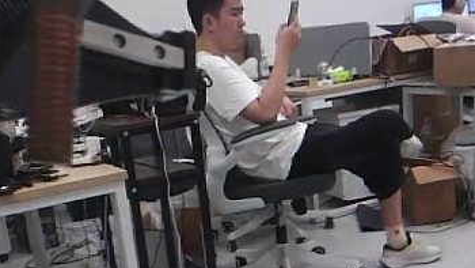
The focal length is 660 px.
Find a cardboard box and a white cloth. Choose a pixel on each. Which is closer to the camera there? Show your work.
Cardboard box: pixel (470, 63), depth: about 315.3 cm
White cloth: pixel (265, 159), depth: about 254.0 cm
Comparison: 254.0 < 315.3
Closer: white cloth
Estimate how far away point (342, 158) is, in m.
2.563
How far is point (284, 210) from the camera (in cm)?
283.7
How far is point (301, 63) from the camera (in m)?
3.802
